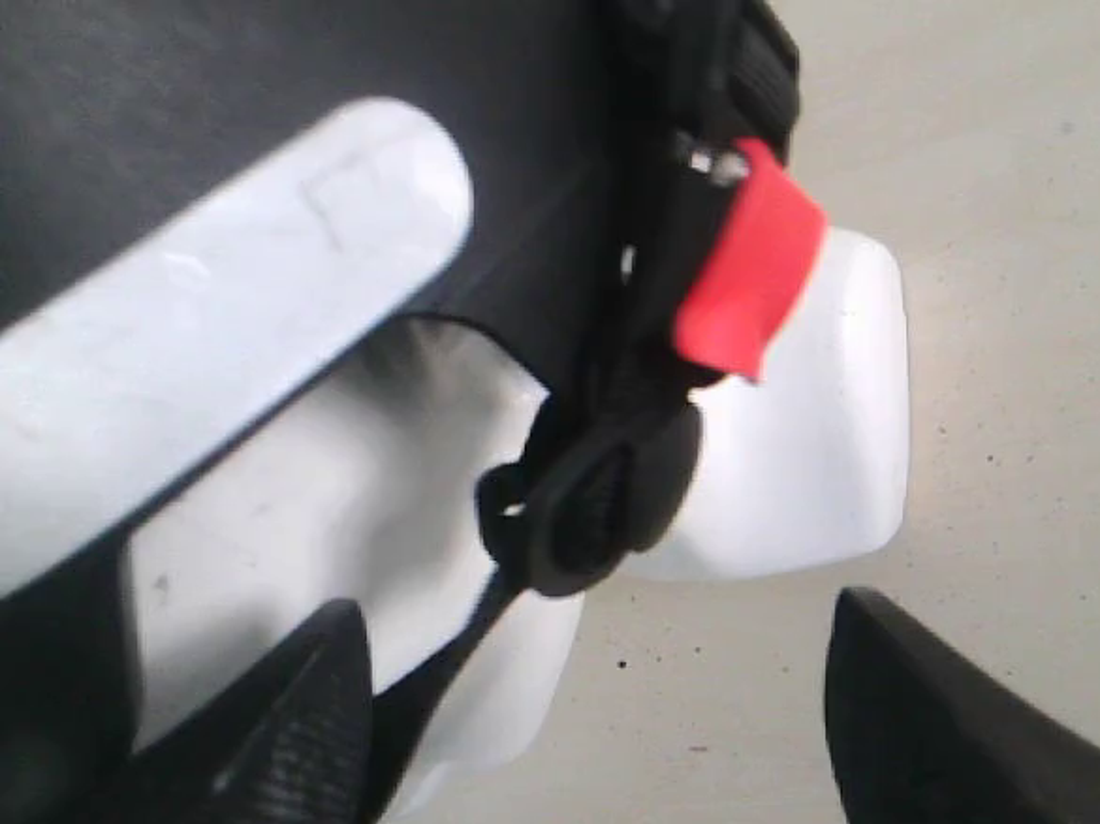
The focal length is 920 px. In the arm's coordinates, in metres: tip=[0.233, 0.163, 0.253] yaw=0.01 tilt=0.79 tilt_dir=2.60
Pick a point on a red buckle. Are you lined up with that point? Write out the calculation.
Red buckle: pixel (741, 300)
Spot straight below the gripper: (1087, 525)
Gap right in the image ≈ 0.016 m (measured in the arm's xy plane; from this camera angle, the point appears left of the landing spot)
Gap up in the image ≈ 0.046 m
Image right, in the arm's axes = (cos(yaw), sin(yaw)) = (cos(0.01), sin(0.01)) = (1.000, 0.010)
Image up, in the arm's axes = (-sin(yaw), cos(yaw)) = (-0.010, 1.000)
Move = gap right × image right + gap up × image up = 0.016 × (1.000, 0.010) + 0.046 × (-0.010, 1.000) = (0.016, 0.046) m
New position = tip + move = (0.233, 0.163) + (0.016, 0.046) = (0.249, 0.209) m
Length of the move = √(0.016² + 0.046²) = 0.049 m
Lined up (within 0.02 m)? 0.049 ≥ 0.02, so no
